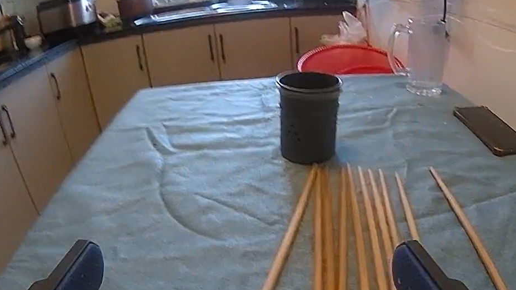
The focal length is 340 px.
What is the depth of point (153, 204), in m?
0.374
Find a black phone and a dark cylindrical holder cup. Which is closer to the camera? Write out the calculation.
Black phone: at (481, 121), depth ≈ 48.3 cm
Dark cylindrical holder cup: at (308, 96), depth ≈ 38.8 cm
Depths: 38.8 < 48.3
Closer to the camera: dark cylindrical holder cup
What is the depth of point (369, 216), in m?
0.322
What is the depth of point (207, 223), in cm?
34.1
